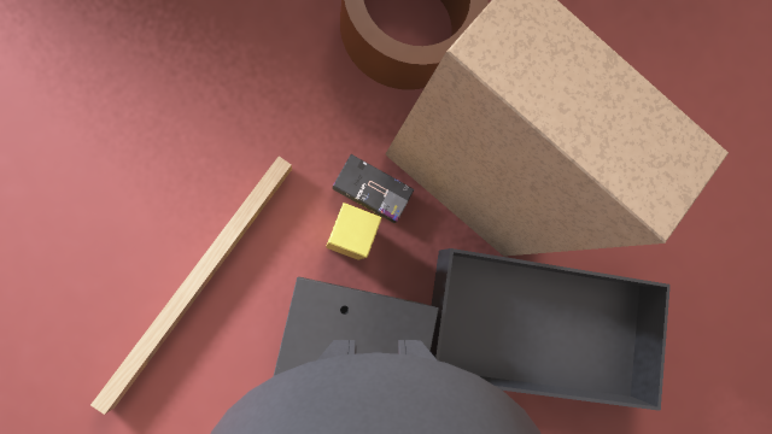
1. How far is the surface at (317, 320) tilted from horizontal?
0 degrees
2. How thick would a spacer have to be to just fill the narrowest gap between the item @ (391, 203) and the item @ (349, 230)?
1.1 centimeters
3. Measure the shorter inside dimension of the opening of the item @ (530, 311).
8.5 centimeters
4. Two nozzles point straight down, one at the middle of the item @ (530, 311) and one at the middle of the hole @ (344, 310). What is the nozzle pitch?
15.0 centimeters
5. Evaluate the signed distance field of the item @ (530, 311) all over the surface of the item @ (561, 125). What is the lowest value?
0.3 centimeters
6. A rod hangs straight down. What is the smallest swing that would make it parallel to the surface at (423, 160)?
0 degrees
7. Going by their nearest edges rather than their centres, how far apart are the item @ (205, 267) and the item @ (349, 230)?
4.7 centimeters
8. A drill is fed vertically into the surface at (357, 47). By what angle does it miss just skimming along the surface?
0 degrees
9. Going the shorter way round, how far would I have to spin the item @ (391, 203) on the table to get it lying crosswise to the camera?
28 degrees
